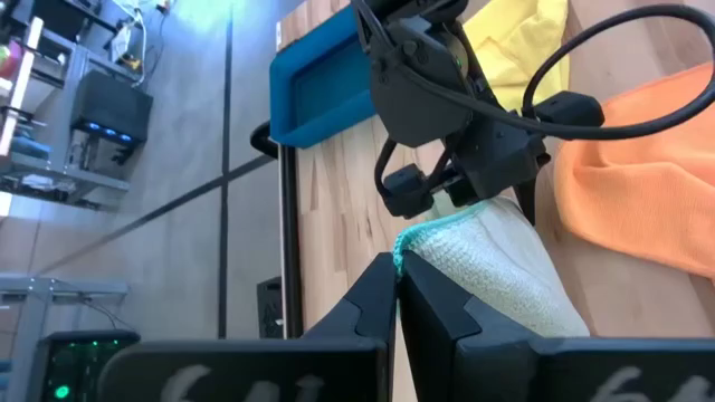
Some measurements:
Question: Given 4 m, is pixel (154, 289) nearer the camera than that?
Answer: Yes

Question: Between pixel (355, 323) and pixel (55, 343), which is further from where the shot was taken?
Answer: Pixel (55, 343) is further away.

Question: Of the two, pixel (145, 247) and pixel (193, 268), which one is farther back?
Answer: Pixel (145, 247), by depth.

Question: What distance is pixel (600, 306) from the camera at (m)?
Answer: The depth is 0.37 m.

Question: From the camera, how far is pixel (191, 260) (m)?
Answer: Somewhere near 2.30 m.

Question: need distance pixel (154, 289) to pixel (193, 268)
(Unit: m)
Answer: Approximately 0.47 m.

